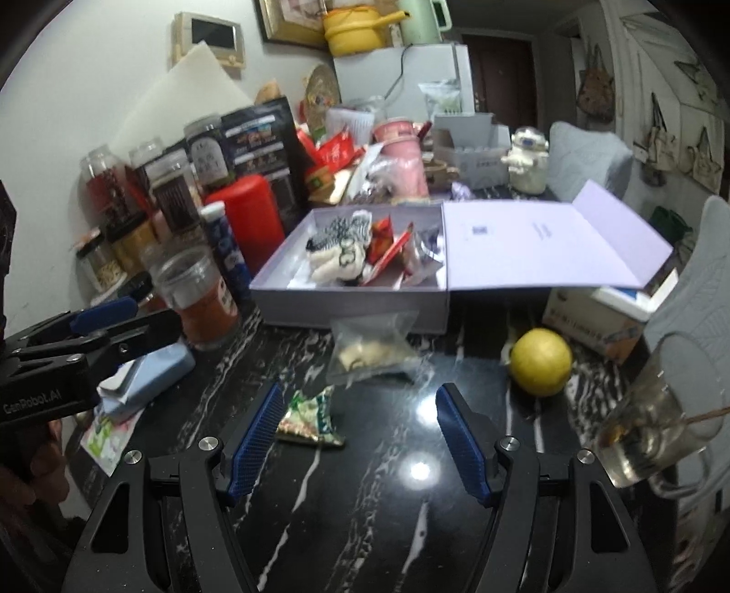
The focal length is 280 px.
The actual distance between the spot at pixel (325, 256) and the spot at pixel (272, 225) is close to 12.2 cm.
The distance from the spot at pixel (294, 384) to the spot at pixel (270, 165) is 36.0 cm.
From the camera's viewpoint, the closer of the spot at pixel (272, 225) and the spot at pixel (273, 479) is the spot at pixel (273, 479).
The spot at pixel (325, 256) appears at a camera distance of 33.7 cm.
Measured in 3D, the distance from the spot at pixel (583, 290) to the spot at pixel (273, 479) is 33.5 cm.
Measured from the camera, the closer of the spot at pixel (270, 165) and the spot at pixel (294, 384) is the spot at pixel (294, 384).
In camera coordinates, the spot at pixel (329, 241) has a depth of 37.9 cm.
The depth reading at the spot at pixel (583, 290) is 21.1 cm.
